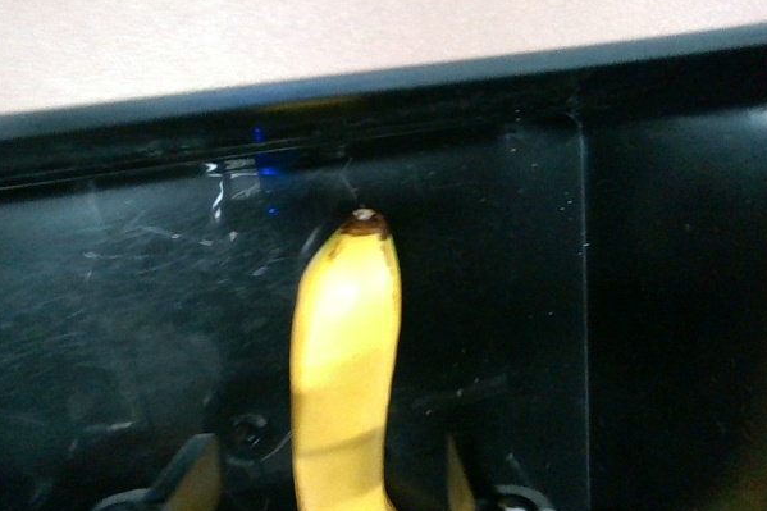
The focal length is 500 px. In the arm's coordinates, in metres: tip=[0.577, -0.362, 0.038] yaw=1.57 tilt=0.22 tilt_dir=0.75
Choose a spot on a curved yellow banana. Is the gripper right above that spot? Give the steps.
Curved yellow banana: pixel (348, 305)
Where the gripper would land: (331, 435)
Error right in the picture ≈ 0.008 m
Error up in the picture ≈ 0.047 m
Picture right, in the arm's axes = (cos(yaw), sin(yaw)) = (cos(1.57), sin(1.57)) = (0.001, 1.000)
Picture up, in the arm's axes = (-sin(yaw), cos(yaw)) = (-1.000, 0.001)
Move = error right * picture right + error up * picture up = 0.008 * (0.001, 1.000) + 0.047 * (-1.000, 0.001) = (-0.047, 0.008) m
New position = tip + move = (0.577, -0.362) + (-0.047, 0.008) = (0.530, -0.354) m
Distance to move = sqrt((-0.047)^2 + 0.008^2) = 0.048 m
Lined up (within 0.02 m)? 0.048 >= 0.02, so no
